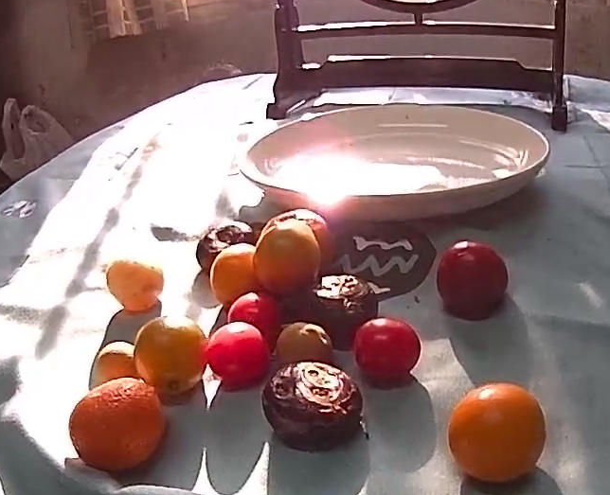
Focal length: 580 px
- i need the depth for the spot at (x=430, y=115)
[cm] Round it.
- 58 cm
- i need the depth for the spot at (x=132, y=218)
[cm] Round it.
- 50 cm
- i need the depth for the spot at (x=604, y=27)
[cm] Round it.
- 111 cm
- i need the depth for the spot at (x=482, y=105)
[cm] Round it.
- 69 cm
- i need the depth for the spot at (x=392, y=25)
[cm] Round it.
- 69 cm
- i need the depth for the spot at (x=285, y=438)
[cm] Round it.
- 24 cm
